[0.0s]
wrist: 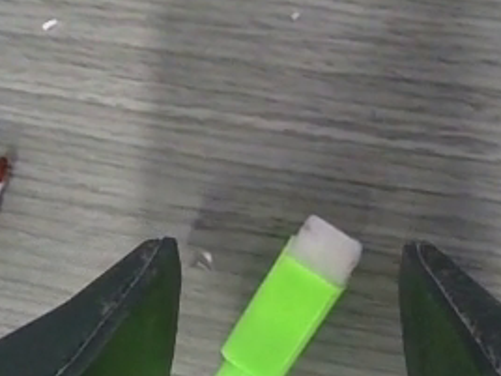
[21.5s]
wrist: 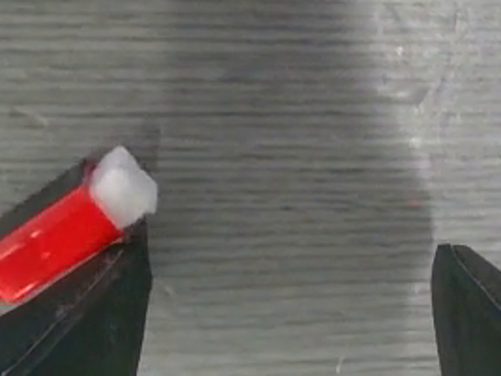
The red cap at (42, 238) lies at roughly 14.2 centimeters from the camera.
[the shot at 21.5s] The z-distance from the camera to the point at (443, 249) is 14.2 centimeters.
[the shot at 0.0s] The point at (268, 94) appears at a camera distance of 14.9 centimeters.
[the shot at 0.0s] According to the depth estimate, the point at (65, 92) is 15.9 centimeters from the camera.
